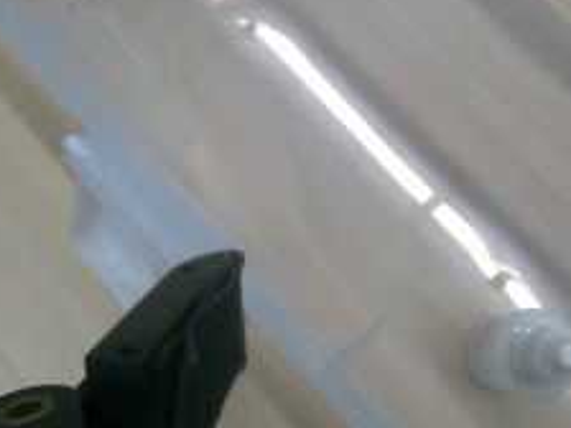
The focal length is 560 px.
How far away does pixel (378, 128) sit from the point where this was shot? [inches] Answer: 9.9 inches
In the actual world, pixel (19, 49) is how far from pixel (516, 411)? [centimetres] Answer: 27.9 centimetres
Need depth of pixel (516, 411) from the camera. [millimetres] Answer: 214 millimetres
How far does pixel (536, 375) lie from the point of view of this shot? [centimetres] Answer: 21.5 centimetres
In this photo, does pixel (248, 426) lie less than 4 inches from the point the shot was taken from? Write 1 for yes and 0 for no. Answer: 0
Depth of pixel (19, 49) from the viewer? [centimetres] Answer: 28.8 centimetres
